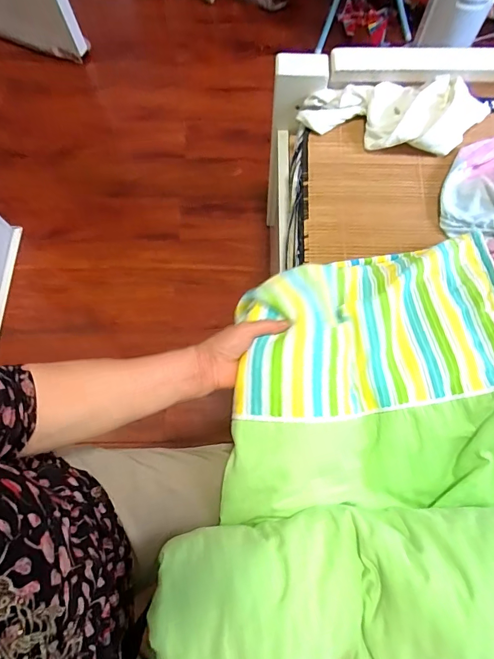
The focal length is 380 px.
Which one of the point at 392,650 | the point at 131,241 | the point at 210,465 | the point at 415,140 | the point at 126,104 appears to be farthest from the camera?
the point at 126,104

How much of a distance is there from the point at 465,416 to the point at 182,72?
4.251 feet

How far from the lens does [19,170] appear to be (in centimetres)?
117.4

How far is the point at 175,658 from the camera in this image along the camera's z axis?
0.33m

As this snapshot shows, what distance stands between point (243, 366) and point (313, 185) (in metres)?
0.41

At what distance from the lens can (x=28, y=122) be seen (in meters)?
1.22

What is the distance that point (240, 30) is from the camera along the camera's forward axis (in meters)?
1.26

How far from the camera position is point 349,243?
0.67 meters

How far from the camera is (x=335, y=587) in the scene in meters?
0.34

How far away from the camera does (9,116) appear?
1260 mm

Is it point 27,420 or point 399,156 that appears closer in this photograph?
point 27,420

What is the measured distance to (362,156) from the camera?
0.70m

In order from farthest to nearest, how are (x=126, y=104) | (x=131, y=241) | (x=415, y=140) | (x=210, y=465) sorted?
(x=126, y=104)
(x=131, y=241)
(x=415, y=140)
(x=210, y=465)

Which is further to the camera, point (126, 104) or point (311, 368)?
point (126, 104)

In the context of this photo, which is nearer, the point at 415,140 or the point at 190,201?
the point at 415,140

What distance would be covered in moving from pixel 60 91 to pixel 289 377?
1199 mm

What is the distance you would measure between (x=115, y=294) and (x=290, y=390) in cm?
79.8

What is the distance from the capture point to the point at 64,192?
3.808ft

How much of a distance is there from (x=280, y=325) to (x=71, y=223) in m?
0.90

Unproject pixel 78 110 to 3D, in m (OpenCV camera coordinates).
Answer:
(-0.478, -0.617, 1.146)

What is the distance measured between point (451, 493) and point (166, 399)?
14.48 inches

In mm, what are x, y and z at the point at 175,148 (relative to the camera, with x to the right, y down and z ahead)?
(-208, -524, 1159)

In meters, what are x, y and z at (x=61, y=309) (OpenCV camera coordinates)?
(-0.516, -0.051, 1.084)
